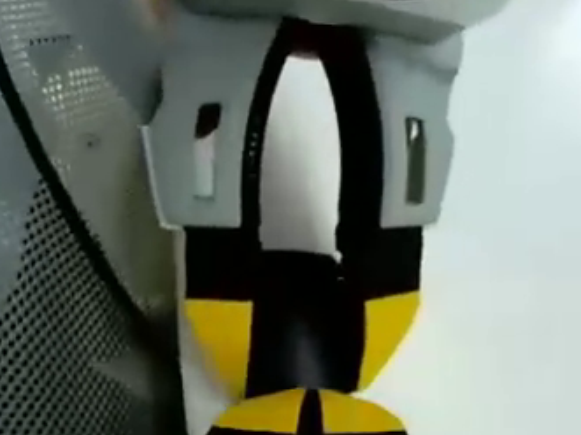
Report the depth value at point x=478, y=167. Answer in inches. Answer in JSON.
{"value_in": 8.1}
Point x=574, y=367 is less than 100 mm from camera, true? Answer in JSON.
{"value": false}
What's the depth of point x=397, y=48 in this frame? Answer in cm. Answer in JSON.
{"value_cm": 9.3}
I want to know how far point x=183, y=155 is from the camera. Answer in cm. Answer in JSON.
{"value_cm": 9.7}
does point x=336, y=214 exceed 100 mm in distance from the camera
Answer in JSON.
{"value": true}
